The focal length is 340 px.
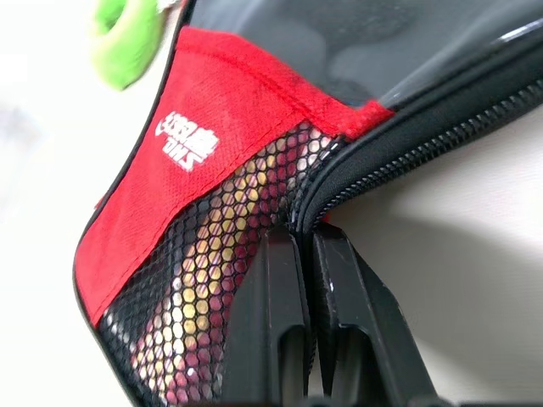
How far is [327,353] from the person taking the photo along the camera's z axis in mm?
63

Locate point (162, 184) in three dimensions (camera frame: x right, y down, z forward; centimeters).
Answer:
(-4.2, -0.8, 13.5)

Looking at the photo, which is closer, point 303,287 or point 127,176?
point 303,287

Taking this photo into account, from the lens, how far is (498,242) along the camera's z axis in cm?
8.2

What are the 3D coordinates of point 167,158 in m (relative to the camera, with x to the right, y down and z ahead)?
(-0.040, -0.018, 0.133)

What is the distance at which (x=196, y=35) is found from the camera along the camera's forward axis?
132mm

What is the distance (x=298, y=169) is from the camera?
3.65 inches

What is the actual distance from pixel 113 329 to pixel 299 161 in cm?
9.5

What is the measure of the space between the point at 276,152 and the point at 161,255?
57 millimetres

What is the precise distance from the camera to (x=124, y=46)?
213 mm

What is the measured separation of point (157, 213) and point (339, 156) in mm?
81

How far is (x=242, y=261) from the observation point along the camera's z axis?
98mm

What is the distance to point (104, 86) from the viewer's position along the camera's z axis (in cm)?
25.0

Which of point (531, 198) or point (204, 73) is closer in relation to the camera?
point (531, 198)

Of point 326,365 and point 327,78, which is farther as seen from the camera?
point 327,78

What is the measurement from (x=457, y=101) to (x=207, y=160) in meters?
0.074

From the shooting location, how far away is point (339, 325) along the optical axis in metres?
0.061

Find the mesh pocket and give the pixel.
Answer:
(213, 281)
